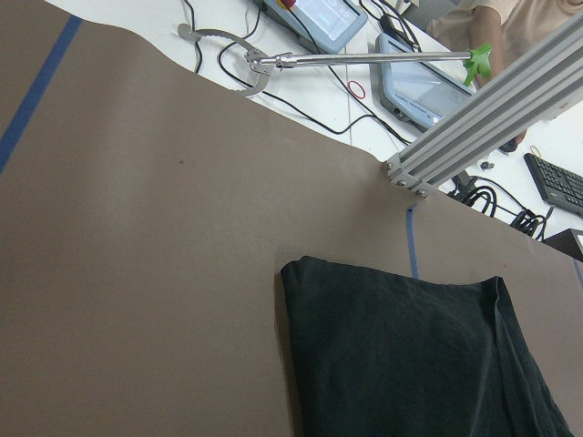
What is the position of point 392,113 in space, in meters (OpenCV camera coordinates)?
(0.195, -0.210, 0.826)

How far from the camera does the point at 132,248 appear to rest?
0.31m

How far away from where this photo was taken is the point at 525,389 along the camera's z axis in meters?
0.46

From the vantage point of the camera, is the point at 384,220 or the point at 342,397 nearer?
the point at 342,397

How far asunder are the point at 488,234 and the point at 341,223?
0.905ft

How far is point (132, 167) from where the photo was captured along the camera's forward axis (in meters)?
0.34

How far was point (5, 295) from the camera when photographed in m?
0.26

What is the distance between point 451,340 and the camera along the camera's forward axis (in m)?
0.45

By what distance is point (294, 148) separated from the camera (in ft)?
1.51

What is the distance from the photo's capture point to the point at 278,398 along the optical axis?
31.9 cm

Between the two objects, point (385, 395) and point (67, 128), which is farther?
point (385, 395)

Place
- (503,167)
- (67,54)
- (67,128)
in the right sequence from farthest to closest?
(503,167) → (67,54) → (67,128)

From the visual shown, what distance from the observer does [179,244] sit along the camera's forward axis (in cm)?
33.4

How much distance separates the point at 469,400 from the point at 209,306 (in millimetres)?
279

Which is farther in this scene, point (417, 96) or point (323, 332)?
point (417, 96)

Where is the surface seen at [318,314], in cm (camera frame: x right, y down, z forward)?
(2.3, 8.1, 36.7)

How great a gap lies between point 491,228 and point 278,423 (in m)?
0.45

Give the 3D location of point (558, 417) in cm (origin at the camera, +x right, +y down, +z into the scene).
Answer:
(29.4, 21.6, 46.3)

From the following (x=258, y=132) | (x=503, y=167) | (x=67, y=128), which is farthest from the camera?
(x=503, y=167)

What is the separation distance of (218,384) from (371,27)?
2.907ft

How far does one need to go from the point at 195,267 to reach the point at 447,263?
1.056 feet

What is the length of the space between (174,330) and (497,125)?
0.37m

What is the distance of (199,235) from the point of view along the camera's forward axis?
0.35m
